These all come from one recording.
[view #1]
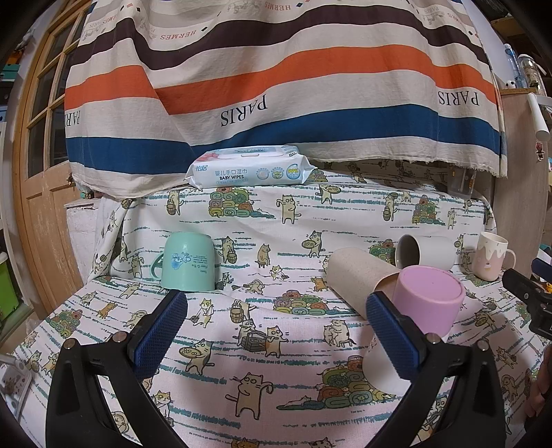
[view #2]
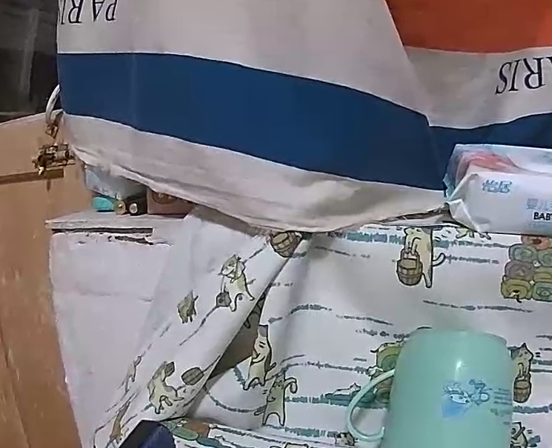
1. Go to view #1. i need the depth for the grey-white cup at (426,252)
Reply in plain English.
The grey-white cup at (426,252) sits about 11.4 inches away.
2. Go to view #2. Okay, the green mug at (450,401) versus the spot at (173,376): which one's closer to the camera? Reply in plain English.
That would be the green mug at (450,401).
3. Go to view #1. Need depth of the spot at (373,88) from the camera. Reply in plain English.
Its depth is about 12.2 inches.
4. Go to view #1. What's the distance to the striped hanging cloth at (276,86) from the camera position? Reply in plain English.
It's roughly 13.7 inches from the lens.
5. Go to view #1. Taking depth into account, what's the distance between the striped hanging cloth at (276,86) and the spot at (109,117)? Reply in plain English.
I get 12.9 inches.
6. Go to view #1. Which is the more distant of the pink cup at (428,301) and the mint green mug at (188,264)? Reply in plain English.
The mint green mug is deeper.
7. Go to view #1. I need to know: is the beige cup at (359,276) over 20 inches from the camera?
No
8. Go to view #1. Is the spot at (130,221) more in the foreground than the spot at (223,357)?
No
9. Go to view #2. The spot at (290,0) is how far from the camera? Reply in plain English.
11.8 inches, roughly.
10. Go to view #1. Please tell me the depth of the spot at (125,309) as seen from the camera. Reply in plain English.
It's about 9.6 inches away.
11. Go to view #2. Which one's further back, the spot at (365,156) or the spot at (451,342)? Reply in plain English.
The spot at (365,156) is the farther one.
